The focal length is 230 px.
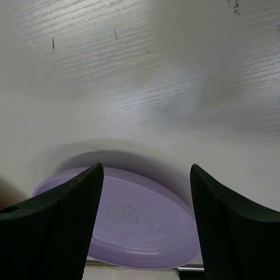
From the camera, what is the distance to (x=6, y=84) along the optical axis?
0.629ft

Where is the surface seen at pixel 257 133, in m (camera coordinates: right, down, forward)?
(0.089, -0.005, 0.167)

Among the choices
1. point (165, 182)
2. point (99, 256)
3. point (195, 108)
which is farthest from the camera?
point (99, 256)

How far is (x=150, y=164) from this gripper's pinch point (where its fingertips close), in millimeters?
67

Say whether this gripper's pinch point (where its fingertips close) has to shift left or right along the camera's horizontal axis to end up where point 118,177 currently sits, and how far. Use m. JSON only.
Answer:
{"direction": "left", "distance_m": 0.023}

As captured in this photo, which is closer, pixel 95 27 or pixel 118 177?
pixel 95 27

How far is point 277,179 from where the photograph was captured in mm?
192

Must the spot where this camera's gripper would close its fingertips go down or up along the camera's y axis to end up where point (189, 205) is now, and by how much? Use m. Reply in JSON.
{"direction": "down", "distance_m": 0.052}

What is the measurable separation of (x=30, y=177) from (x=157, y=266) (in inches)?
8.05

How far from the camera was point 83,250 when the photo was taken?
111mm

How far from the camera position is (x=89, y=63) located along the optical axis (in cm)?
16.2

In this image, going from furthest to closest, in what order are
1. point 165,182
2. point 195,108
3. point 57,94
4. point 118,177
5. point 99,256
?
point 99,256, point 165,182, point 118,177, point 57,94, point 195,108

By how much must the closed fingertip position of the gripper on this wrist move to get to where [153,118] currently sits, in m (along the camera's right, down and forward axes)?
(0.006, -0.035, 0.031)

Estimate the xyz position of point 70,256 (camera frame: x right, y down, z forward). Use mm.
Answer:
(-28, 47, 95)

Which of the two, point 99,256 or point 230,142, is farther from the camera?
point 99,256

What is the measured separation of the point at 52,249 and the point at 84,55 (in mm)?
125

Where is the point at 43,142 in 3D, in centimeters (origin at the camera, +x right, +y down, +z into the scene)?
(-9.4, 0.2, 22.9)

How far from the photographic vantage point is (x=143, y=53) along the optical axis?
0.148 m

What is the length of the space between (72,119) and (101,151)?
0.040 meters

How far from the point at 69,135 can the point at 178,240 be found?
0.605ft

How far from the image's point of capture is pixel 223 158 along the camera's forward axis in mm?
190

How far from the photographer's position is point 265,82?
5.57 inches

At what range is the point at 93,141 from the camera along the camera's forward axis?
0.697 ft

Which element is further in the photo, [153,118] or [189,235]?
[189,235]

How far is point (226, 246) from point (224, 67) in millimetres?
110

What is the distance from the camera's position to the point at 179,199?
0.216m

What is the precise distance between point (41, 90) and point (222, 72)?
139mm
